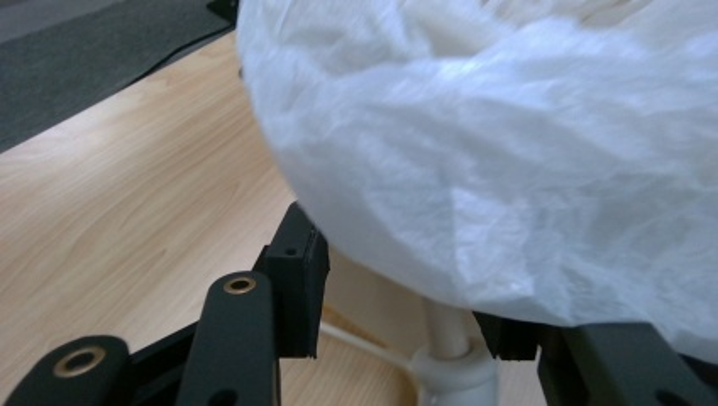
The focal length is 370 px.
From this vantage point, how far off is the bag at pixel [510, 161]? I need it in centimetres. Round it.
6 centimetres.
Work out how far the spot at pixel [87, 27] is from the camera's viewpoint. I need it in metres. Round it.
1.36 metres.
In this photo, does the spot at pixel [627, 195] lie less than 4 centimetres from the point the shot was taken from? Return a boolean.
False
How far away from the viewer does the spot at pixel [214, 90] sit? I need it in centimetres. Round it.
45 centimetres.
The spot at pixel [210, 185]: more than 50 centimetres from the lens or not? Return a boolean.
False
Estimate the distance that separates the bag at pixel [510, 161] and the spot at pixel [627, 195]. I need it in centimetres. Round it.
2 centimetres.
